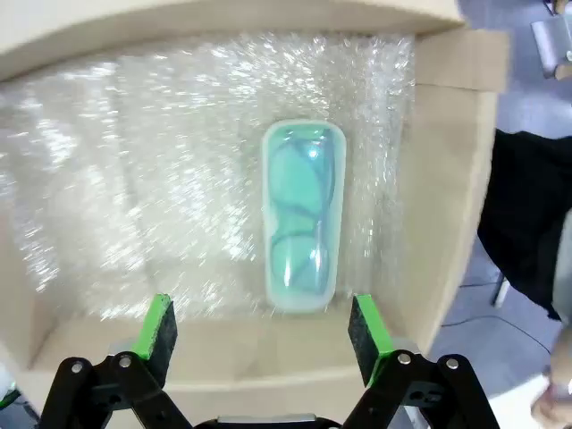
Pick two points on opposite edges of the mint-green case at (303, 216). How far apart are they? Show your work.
True size ≈ 5.9 cm
Edges: (263, 216), (341, 216)
Size in the image = 341 - 263 = 78 px
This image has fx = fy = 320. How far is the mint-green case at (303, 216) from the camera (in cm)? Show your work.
Depth = focal length * true size / size in the image = 320 * 5.9 / 78 = 24.2 cm
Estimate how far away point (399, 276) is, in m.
0.25
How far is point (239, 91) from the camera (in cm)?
21.9
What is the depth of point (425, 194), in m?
0.21
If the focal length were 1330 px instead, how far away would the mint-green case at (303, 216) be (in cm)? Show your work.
Depth = focal length * true size / size in the image = 1330 * 5.9 / 78 = 100.6 cm
